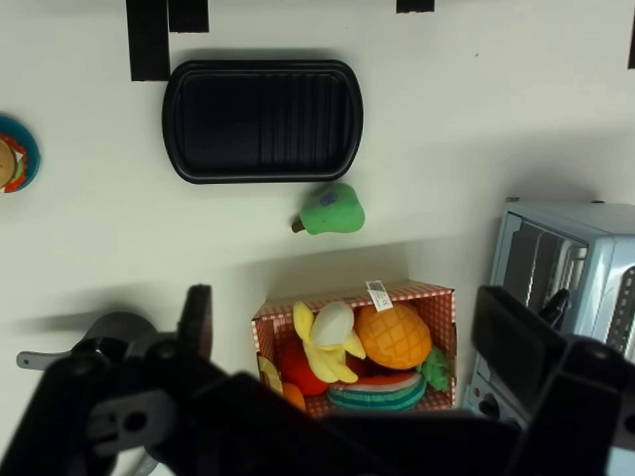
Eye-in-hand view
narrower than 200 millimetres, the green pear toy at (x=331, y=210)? yes
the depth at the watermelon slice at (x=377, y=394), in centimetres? roughly 64.8 centimetres
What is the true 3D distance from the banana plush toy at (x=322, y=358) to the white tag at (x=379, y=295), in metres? roughly 0.107 metres
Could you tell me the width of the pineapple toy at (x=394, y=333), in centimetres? roughly 9.0 centimetres
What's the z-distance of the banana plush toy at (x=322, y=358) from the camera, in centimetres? roughly 61.4 centimetres
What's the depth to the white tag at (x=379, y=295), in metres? roughly 0.614 metres
